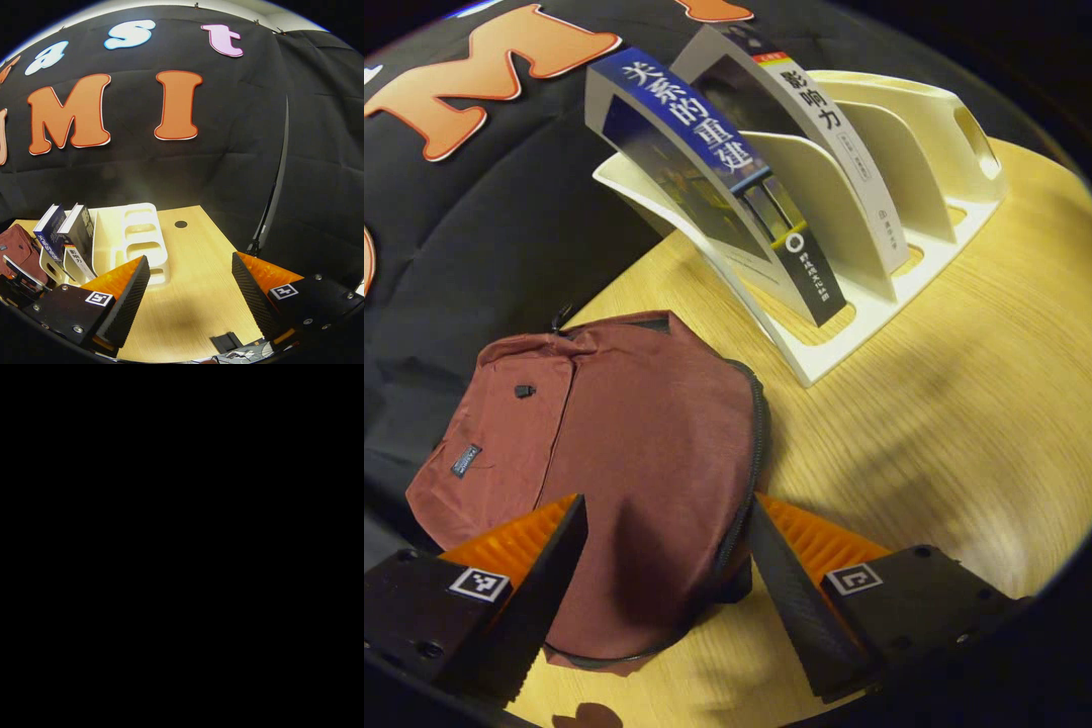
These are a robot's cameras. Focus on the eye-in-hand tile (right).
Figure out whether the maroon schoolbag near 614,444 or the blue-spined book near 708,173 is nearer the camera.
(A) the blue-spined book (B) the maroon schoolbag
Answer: A
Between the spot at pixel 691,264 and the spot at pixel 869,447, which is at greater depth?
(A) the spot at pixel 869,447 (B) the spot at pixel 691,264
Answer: B
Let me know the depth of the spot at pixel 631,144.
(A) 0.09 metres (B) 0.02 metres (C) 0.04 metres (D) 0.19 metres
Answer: D
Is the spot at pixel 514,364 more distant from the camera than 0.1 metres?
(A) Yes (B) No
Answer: A
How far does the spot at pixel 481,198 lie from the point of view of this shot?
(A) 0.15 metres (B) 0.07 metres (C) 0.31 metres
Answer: C
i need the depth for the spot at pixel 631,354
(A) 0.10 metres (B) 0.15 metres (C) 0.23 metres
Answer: C
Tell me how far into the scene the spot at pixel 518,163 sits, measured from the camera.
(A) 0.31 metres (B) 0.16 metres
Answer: A
